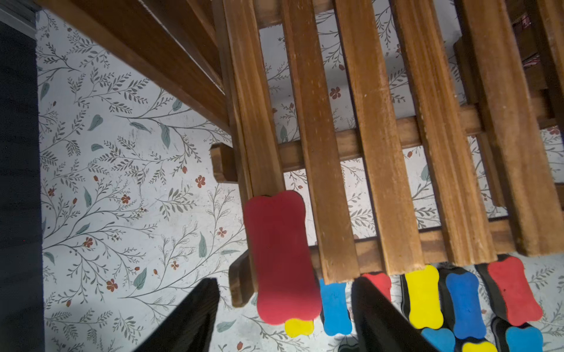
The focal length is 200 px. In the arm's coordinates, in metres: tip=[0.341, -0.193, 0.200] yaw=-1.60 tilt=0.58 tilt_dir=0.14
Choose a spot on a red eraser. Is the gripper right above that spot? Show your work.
Red eraser: at (288, 298)
Where the gripper would land: (284, 276)
Gap right in the image ≈ 0.002 m
Gap up in the image ≈ -0.011 m
Image right, in the arm's axes = (cos(yaw), sin(yaw)) = (cos(-1.60), sin(-1.60)) = (-0.029, -1.000)
Image up, in the arm's axes = (-sin(yaw), cos(yaw)) = (1.000, -0.029)
Move = gap right · image right + gap up · image up = 0.002 · (-0.029, -1.000) + (-0.011) · (1.000, -0.029) = (-0.011, -0.002) m
Goal = tip + move = (0.341, -0.193) + (-0.011, -0.002) = (0.330, -0.195) m
Length of the move = √((-0.011)² + (-0.002)²) = 0.011 m
Lined up (within 0.02 m)? 0.011 < 0.02, so yes
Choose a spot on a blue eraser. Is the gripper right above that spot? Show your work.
Blue eraser: at (337, 324)
Where the gripper would land: (284, 276)
Gap right in the image ≈ 0.052 m
Gap up in the image ≈ -0.110 m
Image right, in the arm's axes = (cos(yaw), sin(yaw)) = (cos(-1.60), sin(-1.60)) = (-0.029, -1.000)
Image up, in the arm's axes = (-sin(yaw), cos(yaw)) = (1.000, -0.029)
Move = gap right · image right + gap up · image up = 0.052 · (-0.029, -1.000) + (-0.110) · (1.000, -0.029) = (-0.112, -0.049) m
Goal = tip + move = (0.341, -0.193) + (-0.112, -0.049) = (0.229, -0.242) m
Length of the move = √((-0.112)² + (-0.049)²) = 0.122 m
Lined up (within 0.02 m)? 0.122 ≥ 0.02, so no
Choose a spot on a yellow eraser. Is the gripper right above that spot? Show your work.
Yellow eraser: at (426, 316)
Where the gripper would land: (284, 276)
Gap right in the image ≈ 0.156 m
Gap up in the image ≈ -0.093 m
Image right, in the arm's axes = (cos(yaw), sin(yaw)) = (cos(-1.60), sin(-1.60)) = (-0.029, -1.000)
Image up, in the arm's axes = (-sin(yaw), cos(yaw)) = (1.000, -0.029)
Move = gap right · image right + gap up · image up = 0.156 · (-0.029, -1.000) + (-0.093) · (1.000, -0.029) = (-0.098, -0.153) m
Goal = tip + move = (0.341, -0.193) + (-0.098, -0.153) = (0.243, -0.346) m
Length of the move = √((-0.098)² + (-0.153)²) = 0.182 m
Lined up (within 0.02 m)? 0.182 ≥ 0.02, so no
